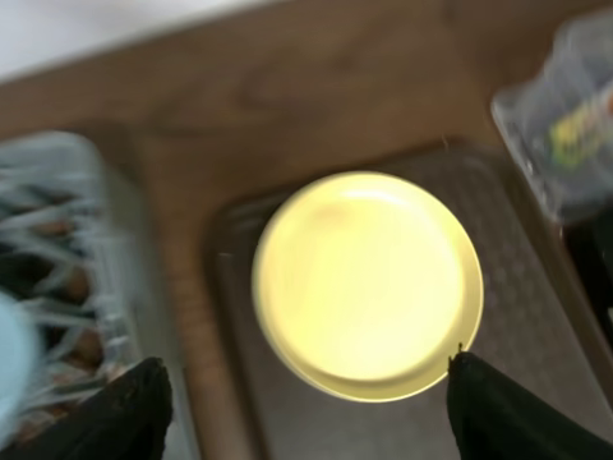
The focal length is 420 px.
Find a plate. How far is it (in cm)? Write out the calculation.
Pixel: (368, 280)
Endpoints: (294, 372), (438, 201)
Span in pixels = √((438 - 294)² + (372 - 201)²) = 224 px
Actual span ≈ 18.7 cm
Depth = focal length · actual span / span in pixels = 420 · 18.7 / 224 = 35.1 cm
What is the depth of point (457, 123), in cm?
40.1
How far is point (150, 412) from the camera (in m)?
0.086
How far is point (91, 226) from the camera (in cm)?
26.0
